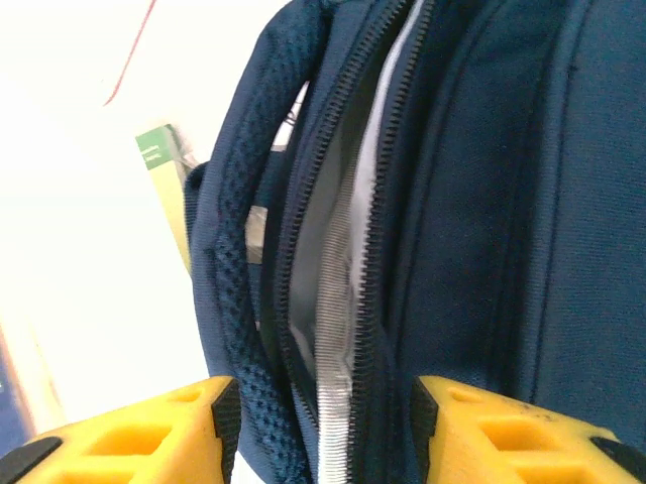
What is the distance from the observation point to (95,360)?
0.206 meters

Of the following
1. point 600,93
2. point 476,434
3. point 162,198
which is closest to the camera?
point 476,434

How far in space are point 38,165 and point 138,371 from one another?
12.2cm

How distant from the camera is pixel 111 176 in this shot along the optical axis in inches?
7.87

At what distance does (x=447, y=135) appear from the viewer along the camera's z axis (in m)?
0.106

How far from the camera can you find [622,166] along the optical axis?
0.090 meters

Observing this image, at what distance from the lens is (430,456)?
0.080 meters

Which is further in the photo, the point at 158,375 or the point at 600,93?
the point at 158,375

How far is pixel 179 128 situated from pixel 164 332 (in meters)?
0.100

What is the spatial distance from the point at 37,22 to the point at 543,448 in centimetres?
27.8

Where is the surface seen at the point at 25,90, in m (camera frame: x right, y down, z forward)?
(-0.159, -0.083, 0.210)

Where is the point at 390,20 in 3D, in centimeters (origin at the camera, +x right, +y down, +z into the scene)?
(1.5, -5.0, 8.8)

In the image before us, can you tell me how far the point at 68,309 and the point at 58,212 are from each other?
0.052 metres

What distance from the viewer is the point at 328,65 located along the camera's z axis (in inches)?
3.72

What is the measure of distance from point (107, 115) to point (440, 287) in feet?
0.610

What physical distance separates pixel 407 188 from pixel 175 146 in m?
0.131

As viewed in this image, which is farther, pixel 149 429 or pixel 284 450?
pixel 284 450

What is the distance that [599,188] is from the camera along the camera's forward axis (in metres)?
0.090

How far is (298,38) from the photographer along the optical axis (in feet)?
0.339

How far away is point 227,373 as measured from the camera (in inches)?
4.03

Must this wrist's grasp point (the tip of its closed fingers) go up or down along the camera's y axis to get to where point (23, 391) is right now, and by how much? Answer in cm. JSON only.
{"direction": "down", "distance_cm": 4.5}

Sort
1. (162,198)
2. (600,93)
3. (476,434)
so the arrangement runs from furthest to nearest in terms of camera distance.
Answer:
(162,198) > (600,93) > (476,434)

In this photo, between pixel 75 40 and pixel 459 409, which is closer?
pixel 459 409

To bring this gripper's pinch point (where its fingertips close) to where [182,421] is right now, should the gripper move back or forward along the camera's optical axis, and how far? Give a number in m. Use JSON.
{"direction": "back", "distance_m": 0.024}

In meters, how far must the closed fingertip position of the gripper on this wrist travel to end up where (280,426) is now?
0.018

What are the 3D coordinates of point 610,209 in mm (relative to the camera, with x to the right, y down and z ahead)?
(66, -9, 90)

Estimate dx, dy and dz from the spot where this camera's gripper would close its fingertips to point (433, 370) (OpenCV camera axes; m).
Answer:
(0.029, -0.002, 0.011)
